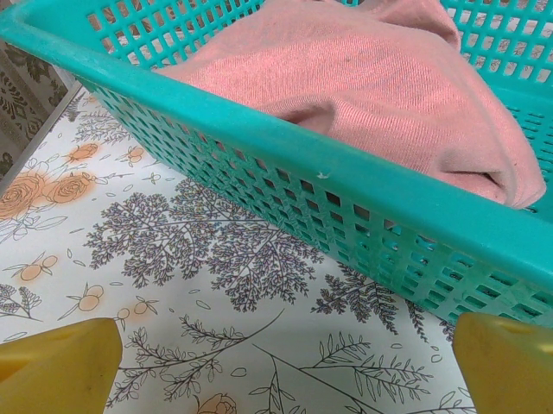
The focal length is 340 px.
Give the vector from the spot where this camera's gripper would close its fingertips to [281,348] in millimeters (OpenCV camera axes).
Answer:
(-1, 31, 61)

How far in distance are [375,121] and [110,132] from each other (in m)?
0.246

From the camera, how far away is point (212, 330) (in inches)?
6.44

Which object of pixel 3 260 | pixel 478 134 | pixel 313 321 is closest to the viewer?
pixel 478 134

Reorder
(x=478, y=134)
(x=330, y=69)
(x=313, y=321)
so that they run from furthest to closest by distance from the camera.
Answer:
(x=313, y=321) → (x=330, y=69) → (x=478, y=134)

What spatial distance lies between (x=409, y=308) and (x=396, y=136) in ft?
0.307

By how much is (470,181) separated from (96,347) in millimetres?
127

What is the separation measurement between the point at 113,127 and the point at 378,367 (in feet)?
0.876

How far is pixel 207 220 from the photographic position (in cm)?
20.8

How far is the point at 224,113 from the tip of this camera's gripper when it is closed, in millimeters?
67

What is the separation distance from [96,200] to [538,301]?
242 mm

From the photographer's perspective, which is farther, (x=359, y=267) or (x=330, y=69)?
(x=359, y=267)

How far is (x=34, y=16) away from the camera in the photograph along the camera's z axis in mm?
175

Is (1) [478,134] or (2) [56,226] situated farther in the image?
(2) [56,226]

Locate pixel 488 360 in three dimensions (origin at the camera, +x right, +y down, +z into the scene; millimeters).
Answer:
(50, 36, 79)

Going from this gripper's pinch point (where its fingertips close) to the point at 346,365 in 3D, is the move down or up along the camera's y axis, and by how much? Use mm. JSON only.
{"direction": "down", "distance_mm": 35}

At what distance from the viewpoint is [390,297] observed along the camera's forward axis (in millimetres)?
165

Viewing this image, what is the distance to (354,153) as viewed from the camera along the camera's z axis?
8.9cm

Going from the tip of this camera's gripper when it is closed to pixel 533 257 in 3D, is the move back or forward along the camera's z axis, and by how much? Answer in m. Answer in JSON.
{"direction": "back", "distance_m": 0.024}

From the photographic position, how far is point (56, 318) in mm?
175

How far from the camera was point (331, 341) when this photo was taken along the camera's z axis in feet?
0.507

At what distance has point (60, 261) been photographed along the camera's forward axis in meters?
0.198

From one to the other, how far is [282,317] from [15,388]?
0.117m

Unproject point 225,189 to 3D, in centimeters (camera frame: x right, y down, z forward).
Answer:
(-3.1, -1.0, 19.2)

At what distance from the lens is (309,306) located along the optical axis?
166 mm

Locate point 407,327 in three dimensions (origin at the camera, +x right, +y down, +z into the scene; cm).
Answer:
(5.9, 5.6, 15.5)

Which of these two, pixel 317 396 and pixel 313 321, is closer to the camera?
pixel 317 396
